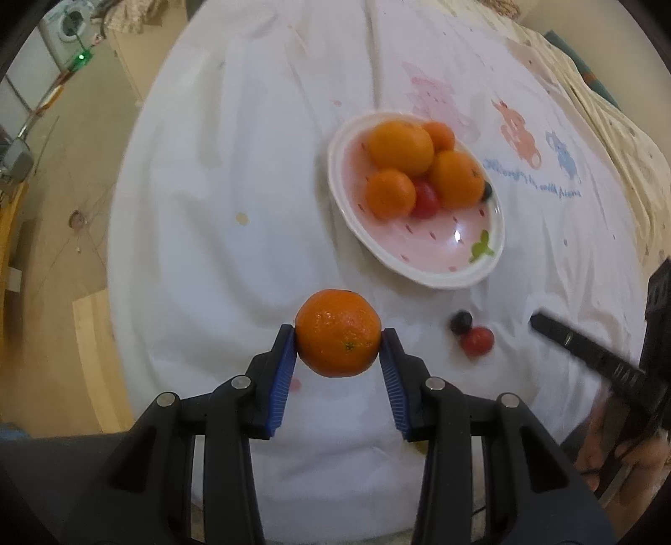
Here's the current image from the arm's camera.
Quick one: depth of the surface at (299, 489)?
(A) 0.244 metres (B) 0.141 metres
B
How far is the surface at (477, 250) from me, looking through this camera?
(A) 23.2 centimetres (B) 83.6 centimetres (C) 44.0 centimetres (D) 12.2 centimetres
A
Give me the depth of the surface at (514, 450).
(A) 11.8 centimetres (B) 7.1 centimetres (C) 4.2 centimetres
C
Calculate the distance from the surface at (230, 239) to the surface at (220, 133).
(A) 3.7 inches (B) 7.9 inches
A
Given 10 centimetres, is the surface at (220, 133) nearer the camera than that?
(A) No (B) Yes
A
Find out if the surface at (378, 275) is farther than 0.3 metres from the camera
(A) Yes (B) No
B
